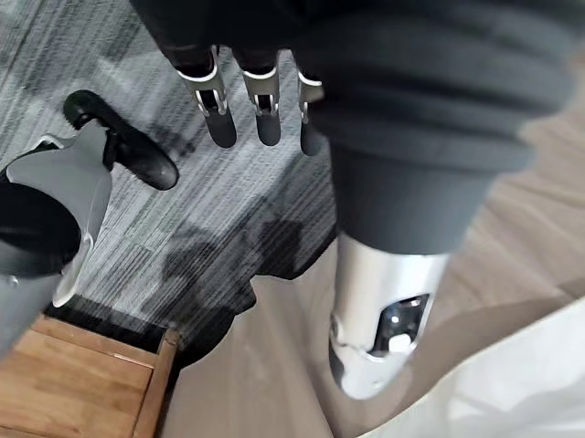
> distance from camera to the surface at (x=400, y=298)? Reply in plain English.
0.067 meters.
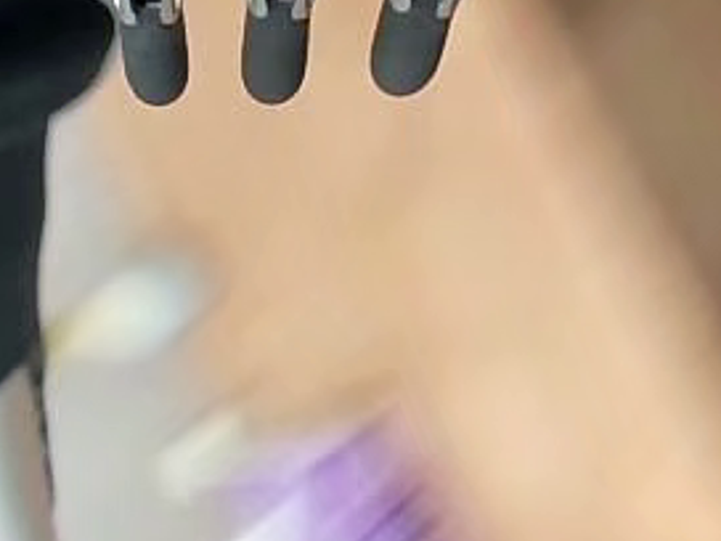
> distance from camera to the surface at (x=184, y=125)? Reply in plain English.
0.737 meters.
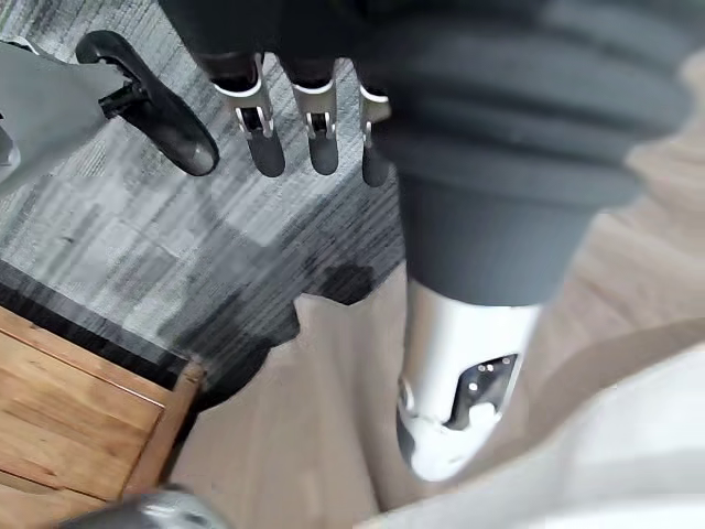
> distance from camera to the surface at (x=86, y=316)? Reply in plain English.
0.625 meters.
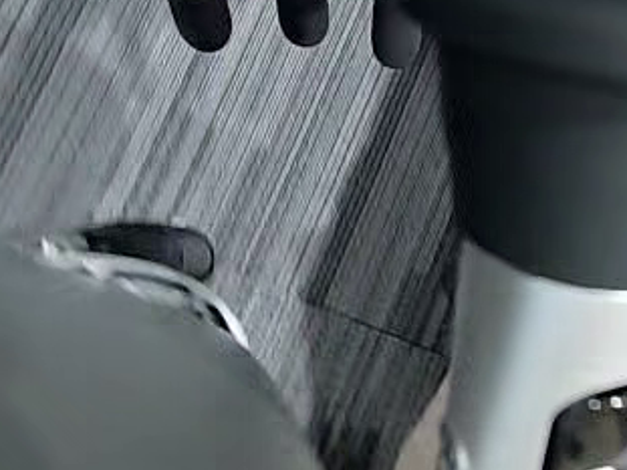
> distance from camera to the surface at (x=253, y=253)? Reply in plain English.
0.634 meters.
